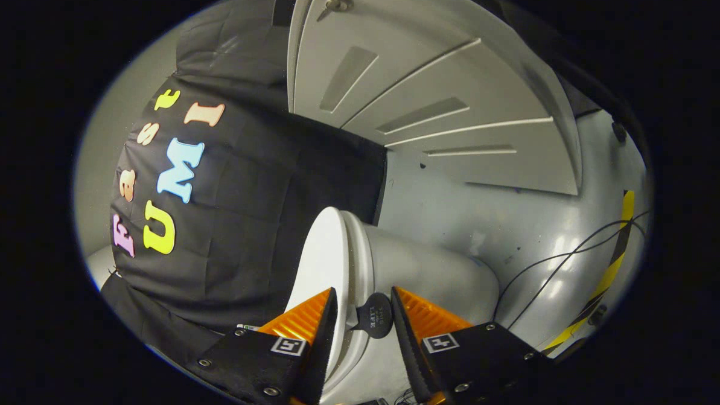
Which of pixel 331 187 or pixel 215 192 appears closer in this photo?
pixel 215 192

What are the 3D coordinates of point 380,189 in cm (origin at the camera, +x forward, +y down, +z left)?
(129.2, -9.6, -13.5)

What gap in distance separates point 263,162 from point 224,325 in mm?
1178

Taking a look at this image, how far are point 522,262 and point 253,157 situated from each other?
1263mm

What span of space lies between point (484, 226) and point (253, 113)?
1301 millimetres

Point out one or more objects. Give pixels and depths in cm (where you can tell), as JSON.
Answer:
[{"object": "bowl", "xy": [433, 277]}, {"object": "door", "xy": [426, 96]}, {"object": "floor", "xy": [511, 223], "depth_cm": 44.4}, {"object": "toilet lid", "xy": [324, 265]}]

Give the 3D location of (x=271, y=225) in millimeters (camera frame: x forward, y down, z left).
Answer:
(991, 140, 481)

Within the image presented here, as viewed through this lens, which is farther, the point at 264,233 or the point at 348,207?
the point at 348,207

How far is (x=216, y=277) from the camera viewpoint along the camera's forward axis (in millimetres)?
815

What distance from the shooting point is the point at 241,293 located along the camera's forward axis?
34.27 inches

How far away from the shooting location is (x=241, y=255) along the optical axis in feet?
2.964

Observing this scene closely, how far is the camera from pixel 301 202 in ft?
3.510

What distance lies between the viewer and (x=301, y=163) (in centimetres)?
107.2

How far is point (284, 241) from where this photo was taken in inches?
40.09

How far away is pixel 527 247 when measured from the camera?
0.368m

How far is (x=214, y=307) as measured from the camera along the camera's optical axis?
76.4cm

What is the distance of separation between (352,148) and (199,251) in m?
1.169
